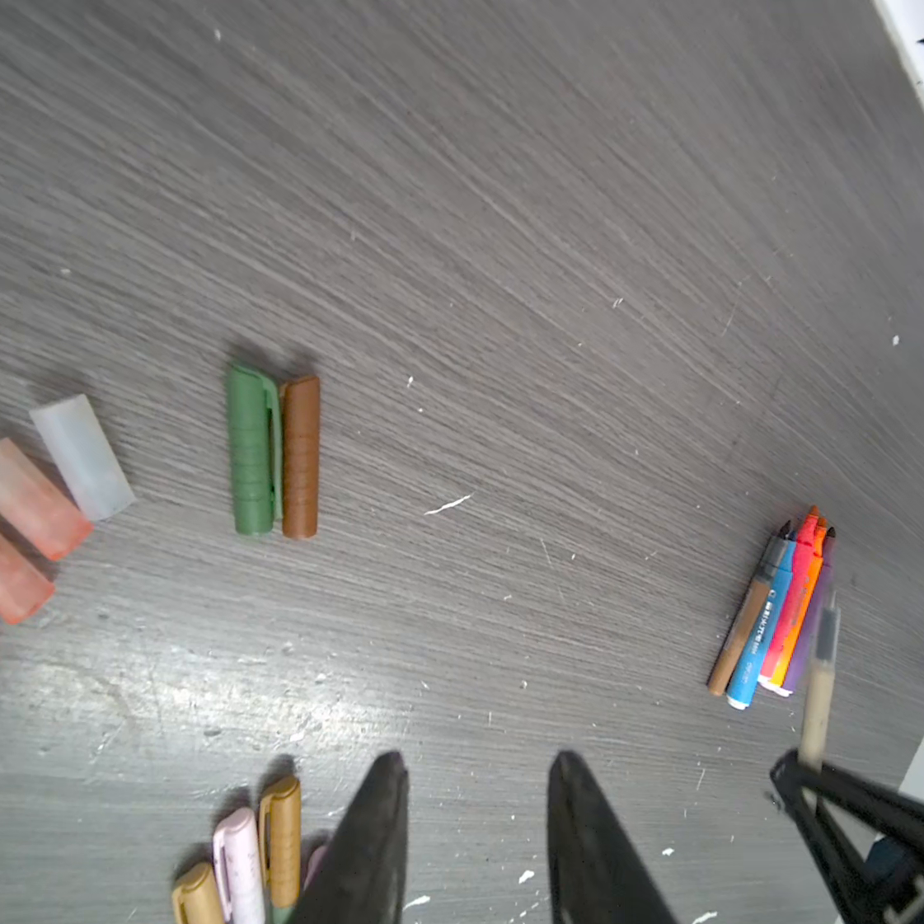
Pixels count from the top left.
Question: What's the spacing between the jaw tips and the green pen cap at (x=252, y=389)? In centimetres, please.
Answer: roughly 14.5 centimetres

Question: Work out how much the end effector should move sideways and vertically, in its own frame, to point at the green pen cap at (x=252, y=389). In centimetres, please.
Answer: You'd move 7.5 centimetres left and 2.6 centimetres up.

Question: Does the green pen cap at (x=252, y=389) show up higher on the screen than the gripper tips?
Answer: Yes.

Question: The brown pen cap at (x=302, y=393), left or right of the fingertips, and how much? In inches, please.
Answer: My estimate is 2.4 inches left.

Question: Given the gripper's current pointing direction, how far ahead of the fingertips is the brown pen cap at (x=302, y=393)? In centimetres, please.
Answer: I'd say 12.9 centimetres.

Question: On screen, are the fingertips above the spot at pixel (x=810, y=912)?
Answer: Yes.

